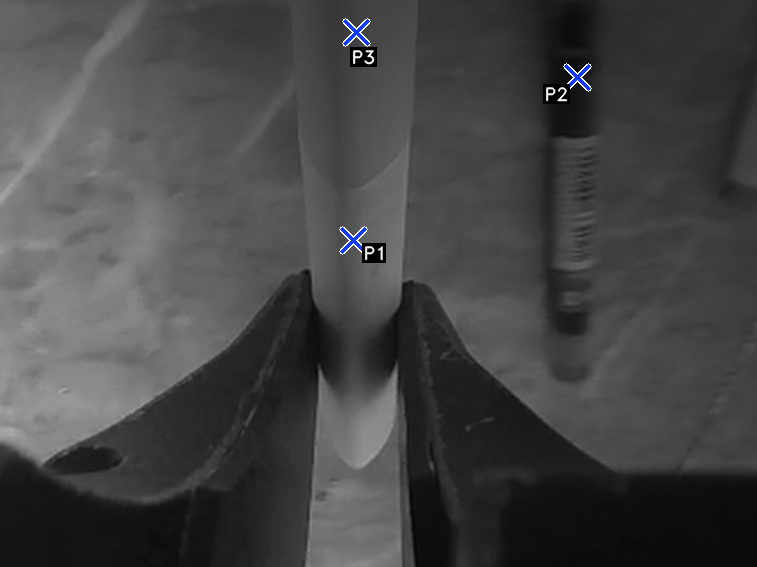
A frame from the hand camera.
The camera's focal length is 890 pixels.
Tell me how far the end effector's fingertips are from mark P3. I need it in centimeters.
7.2 cm.
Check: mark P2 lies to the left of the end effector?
No.
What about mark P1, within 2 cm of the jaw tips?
No.
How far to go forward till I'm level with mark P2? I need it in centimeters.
4.7 cm.
